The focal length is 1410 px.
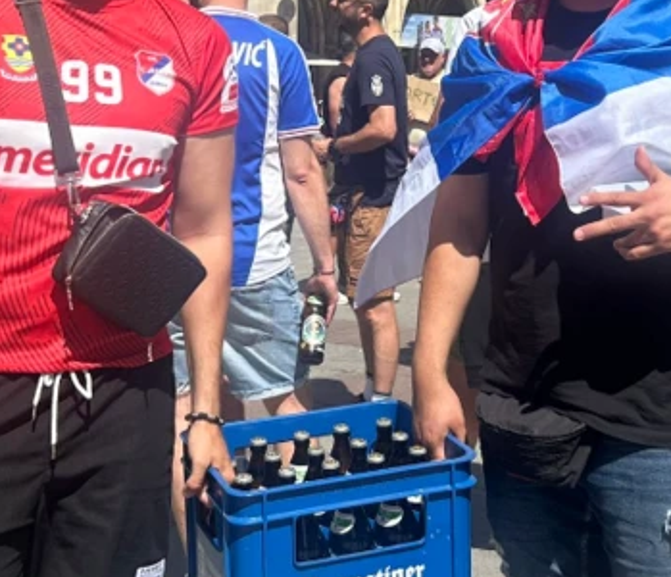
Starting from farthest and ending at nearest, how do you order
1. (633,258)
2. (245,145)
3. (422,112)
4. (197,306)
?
(422,112)
(245,145)
(197,306)
(633,258)

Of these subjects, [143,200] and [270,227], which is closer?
[143,200]

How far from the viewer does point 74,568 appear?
8.21 feet

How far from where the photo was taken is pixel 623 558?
2.58 meters

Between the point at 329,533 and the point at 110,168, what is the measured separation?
78cm

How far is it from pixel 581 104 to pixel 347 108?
4.18 m

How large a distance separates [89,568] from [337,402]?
463cm

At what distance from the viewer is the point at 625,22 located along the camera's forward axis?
8.43ft

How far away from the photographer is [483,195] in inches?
112

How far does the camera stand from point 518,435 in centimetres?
263

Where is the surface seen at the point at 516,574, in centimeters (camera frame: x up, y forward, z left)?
(-55, 274, -35)

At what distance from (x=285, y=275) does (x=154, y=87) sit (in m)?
2.17

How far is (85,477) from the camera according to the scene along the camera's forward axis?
98.6 inches

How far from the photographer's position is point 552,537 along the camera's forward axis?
8.91ft

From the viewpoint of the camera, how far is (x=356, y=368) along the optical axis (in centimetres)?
808

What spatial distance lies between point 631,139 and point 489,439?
66 cm

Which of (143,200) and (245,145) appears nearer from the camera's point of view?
(143,200)

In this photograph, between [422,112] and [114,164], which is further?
[422,112]

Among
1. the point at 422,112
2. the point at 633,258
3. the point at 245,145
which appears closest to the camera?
the point at 633,258

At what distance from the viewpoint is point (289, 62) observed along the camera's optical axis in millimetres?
4592

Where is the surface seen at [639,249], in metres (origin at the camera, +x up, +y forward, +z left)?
(0.07, 2.33, -0.50)

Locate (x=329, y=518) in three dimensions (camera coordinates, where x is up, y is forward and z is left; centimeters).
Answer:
(-43, 265, 1)

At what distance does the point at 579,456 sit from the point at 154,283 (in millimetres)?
837
